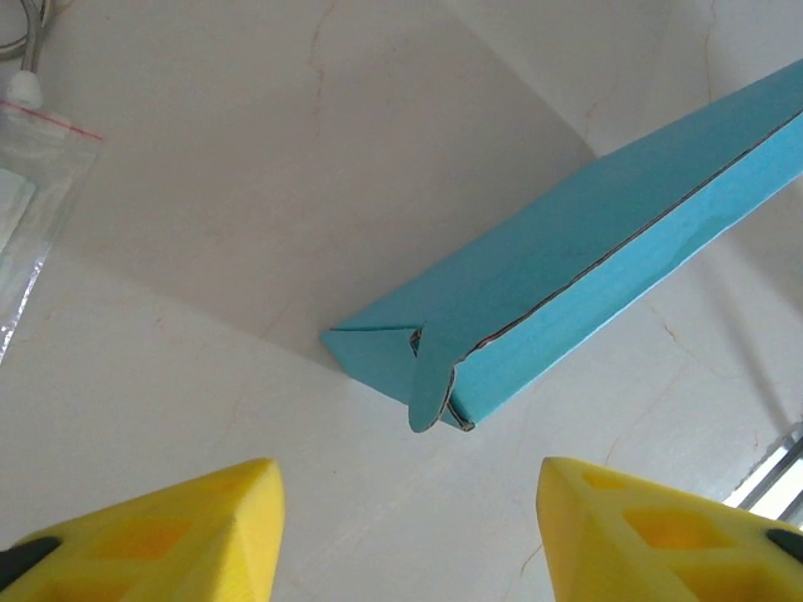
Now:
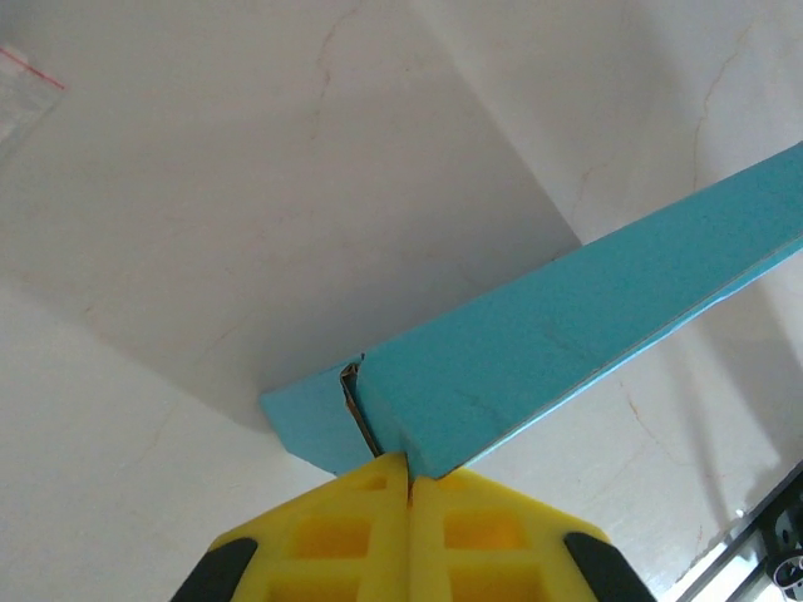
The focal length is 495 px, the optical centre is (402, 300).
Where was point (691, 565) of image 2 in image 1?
[750, 471]
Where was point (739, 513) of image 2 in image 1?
[799, 417]
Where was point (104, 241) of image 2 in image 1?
[159, 261]
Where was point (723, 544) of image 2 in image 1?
[783, 449]
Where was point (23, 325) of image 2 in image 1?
[111, 341]
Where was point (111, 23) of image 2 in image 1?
[127, 72]
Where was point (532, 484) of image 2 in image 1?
[574, 415]
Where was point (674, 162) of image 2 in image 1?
[682, 78]
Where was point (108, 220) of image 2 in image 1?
[158, 242]
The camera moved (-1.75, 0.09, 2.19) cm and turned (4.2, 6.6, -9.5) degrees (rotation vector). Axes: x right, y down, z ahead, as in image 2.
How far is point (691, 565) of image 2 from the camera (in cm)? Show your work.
Match in image 1: (750, 471)
Lens distortion: small
With the camera's turn undone = (750, 471) rotated by (-4.2, -6.6, 9.5) degrees = (647, 549)
Shift in x = 647 - 691 = -44 px
Pixels from centre = 647 - 402 = 245 px
Depth = (focal length * move right - pixels from centre * move ahead) / shift = (495 * (-1.75) - 245 * 2.19) / (-44) = (-866.25 - 536.55) / (-44) = -1402.8 / (-44) = 31.9 cm
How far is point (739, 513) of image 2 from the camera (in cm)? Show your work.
Match in image 1: (799, 417)
Lens distortion: small
With the camera's turn undone = (799, 417) rotated by (-4.2, -6.6, 9.5) degrees = (696, 502)
Shift in x = 696 - 739 = -43 px
Pixels from centre = 696 - 402 = 294 px
Depth = (focal length * move right - pixels from centre * move ahead) / shift = (495 * (-1.75) - 294 * 2.19) / (-43) = (-866.25 - 643.86) / (-43) = -1510.11 / (-43) = 35.1 cm
